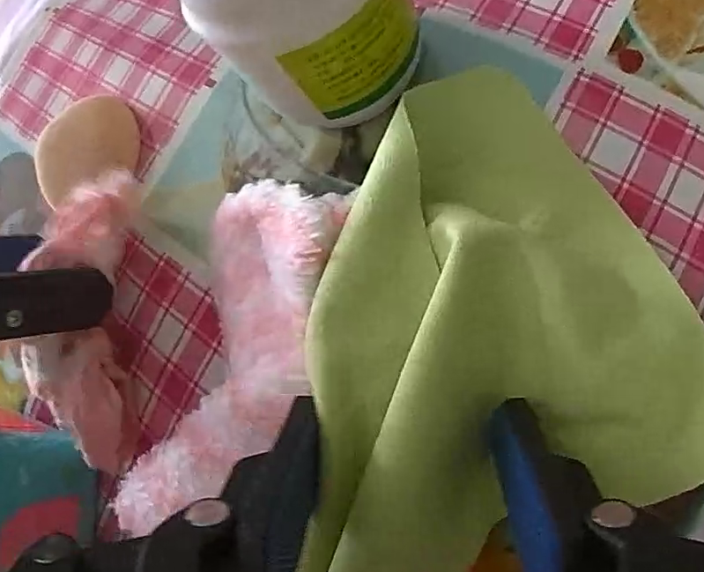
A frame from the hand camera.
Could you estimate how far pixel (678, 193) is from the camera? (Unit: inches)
5.4
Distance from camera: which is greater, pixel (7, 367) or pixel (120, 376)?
pixel (7, 367)
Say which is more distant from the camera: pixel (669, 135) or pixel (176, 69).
pixel (176, 69)
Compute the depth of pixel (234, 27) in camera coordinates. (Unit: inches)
4.6
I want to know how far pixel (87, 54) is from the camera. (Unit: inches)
8.6
